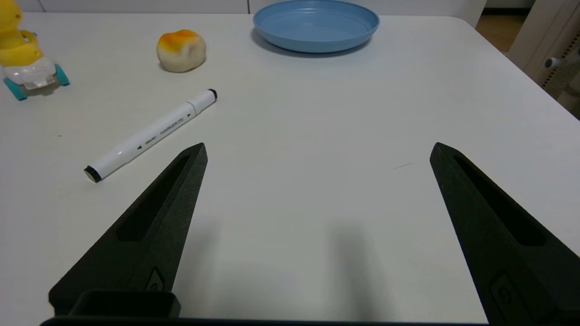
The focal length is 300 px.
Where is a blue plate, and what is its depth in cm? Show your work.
Location: (313, 26)
Edge pixels: (255, 26), (378, 26)
Span in pixels = 378 − 255 = 123 px
Real span ≈ 19.6 cm
Depth = focal length × real span / span in pixels = 300 × 19.6 / 123 = 47.8 cm
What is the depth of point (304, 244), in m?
0.207
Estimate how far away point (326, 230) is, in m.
0.215
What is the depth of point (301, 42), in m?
0.408
